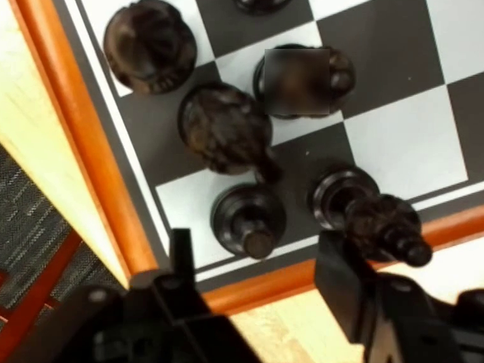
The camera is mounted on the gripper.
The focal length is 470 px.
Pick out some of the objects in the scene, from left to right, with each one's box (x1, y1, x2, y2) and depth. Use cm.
1. black chess piece: [211, 184, 286, 259], 17.7 cm
2. black chess piece: [252, 44, 356, 120], 13.5 cm
3. black chess piece: [307, 163, 432, 266], 17.7 cm

